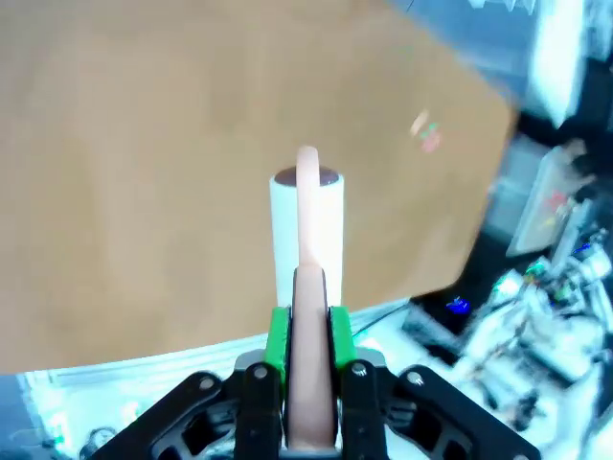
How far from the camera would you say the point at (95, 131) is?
Depth: 12 inches.
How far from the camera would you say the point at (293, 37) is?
Depth: 15 inches.
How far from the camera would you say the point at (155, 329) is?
Depth: 18 inches.
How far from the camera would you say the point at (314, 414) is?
Depth: 4 inches.
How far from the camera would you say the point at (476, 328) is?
Depth: 70 inches.
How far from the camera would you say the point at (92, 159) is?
Depth: 12 inches.
